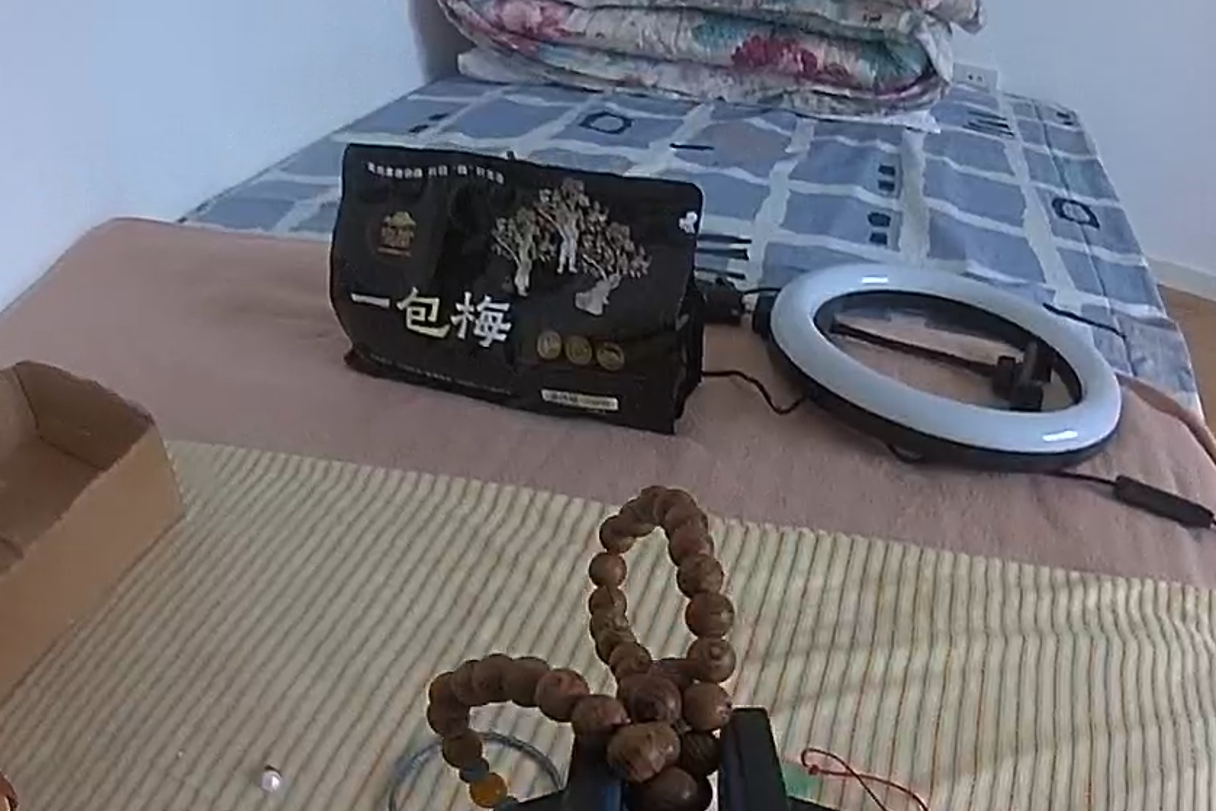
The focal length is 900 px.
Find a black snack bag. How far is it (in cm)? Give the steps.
Position in the image: (486, 274)
Edges: (503, 402), (535, 164)
Apparent size = sqrt((535 - 503)^2 + (402 - 164)^2) = 240 px
Actual size ≈ 14.6 cm
Depth = focal length * actual size / apparent size = 900 * 14.6 / 240 = 54.8 cm
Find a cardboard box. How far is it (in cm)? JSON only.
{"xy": [10, 504], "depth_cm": 44.2}
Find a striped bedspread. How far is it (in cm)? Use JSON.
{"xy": [1099, 707], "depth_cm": 37.9}
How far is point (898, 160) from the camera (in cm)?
101.9
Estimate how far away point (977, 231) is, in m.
0.87
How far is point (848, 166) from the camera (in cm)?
98.2
